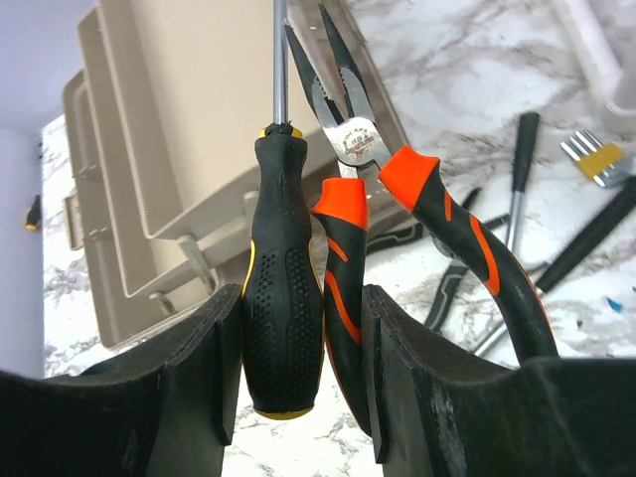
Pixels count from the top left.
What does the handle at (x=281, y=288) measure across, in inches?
That'd be about 0.9 inches.

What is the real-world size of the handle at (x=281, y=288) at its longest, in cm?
It comes to about 10.1 centimetres.

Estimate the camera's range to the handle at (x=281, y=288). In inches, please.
5.0 inches from the camera.

